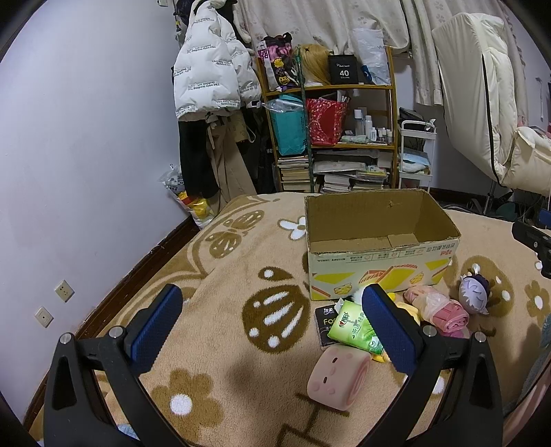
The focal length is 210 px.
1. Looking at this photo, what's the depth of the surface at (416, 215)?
36.4 cm
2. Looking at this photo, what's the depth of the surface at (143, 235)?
106.5 cm
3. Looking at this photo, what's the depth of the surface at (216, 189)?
118.7 cm
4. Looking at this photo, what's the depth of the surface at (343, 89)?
88.1 cm
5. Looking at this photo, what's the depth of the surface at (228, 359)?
25.7 cm
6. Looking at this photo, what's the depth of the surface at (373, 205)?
36.2 cm
